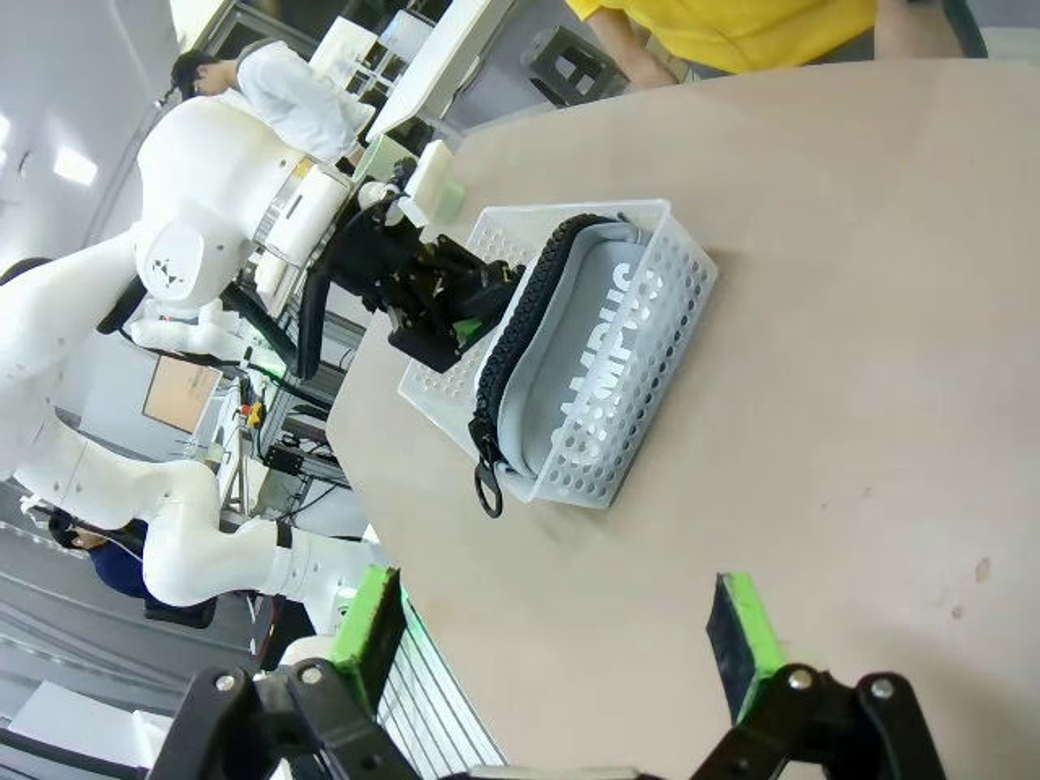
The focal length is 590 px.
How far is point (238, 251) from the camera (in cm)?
45.1
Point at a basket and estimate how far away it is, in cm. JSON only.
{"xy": [652, 309], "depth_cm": 37.3}
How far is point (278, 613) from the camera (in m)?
1.869
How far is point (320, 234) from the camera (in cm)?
42.3
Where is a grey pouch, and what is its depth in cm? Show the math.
Pixel: (532, 364)
Endpoints: (477, 491), (606, 218)
Apparent span = √((606 - 477)² + (491 - 218)²) = 302 px
Actual span ≈ 21.6 cm
Distance from the camera = focal length · actual span / apparent span = 590 · 21.6 / 302 = 42.2 cm
